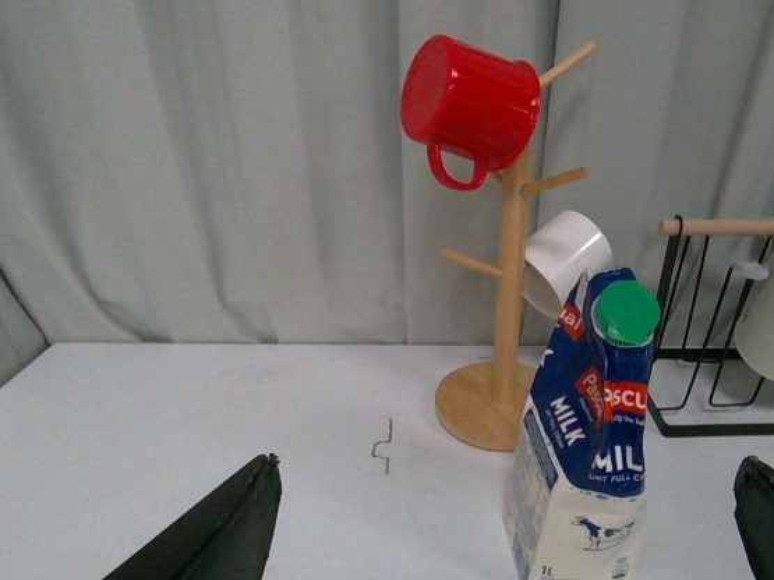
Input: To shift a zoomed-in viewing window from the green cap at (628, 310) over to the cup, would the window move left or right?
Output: left
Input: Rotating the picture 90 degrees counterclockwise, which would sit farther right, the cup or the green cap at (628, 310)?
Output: the green cap
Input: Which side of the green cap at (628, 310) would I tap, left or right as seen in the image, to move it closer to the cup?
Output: right
